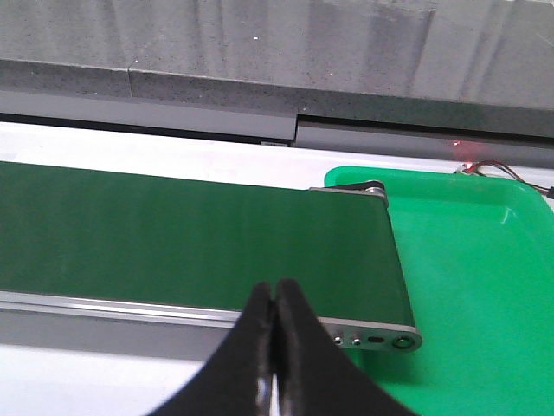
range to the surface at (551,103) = 57 cm
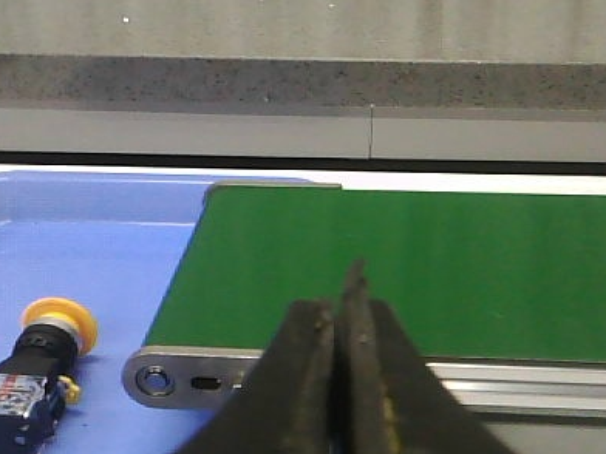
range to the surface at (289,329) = 11 cm
